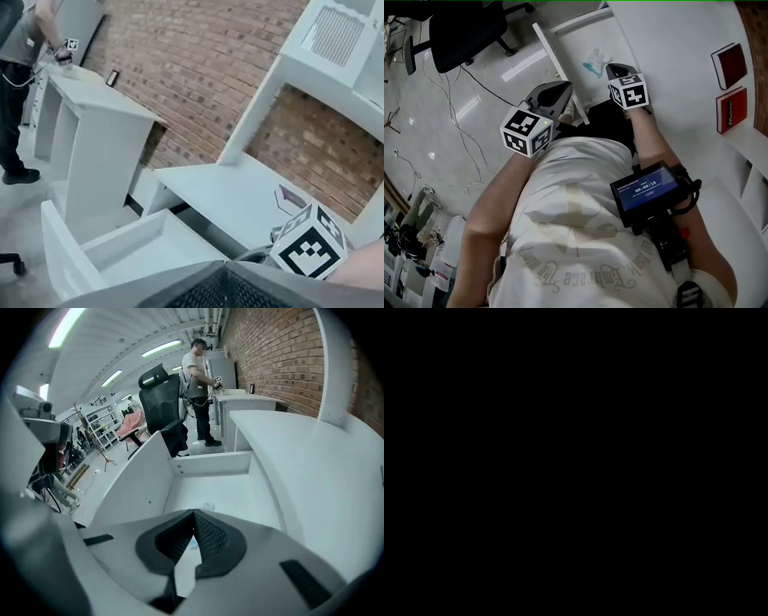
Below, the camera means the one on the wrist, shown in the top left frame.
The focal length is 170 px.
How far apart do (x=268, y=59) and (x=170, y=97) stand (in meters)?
0.680

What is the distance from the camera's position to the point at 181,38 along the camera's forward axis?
1177 millimetres

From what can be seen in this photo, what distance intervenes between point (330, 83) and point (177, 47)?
1.051 m

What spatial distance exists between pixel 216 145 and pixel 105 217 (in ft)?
3.018

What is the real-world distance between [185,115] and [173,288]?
3.700 ft

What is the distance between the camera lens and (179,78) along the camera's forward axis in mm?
1176

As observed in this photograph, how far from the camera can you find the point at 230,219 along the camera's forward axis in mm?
336

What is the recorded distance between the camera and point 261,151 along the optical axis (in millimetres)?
896

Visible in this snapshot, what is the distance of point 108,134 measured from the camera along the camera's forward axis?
0.894 m

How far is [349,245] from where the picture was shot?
422 mm

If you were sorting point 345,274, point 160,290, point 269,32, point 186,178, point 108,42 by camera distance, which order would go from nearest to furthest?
point 160,290, point 345,274, point 186,178, point 269,32, point 108,42

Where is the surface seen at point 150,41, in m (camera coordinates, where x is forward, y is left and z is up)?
(1.331, 0.367, 0.925)

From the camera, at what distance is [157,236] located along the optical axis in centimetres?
46.3

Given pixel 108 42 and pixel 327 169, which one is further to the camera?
pixel 108 42

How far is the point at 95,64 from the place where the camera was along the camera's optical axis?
1721 mm

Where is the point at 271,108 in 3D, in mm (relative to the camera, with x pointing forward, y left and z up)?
(869, -426, 264)

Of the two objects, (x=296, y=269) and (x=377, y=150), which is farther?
(x=377, y=150)

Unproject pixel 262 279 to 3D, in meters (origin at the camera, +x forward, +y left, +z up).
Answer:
(0.070, -0.035, -0.065)

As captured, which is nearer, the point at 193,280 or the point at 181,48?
the point at 193,280

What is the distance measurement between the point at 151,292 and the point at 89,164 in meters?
0.976

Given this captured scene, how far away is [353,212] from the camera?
0.625 meters

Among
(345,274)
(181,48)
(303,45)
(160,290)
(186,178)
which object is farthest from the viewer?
(181,48)

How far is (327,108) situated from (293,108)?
18.3 centimetres
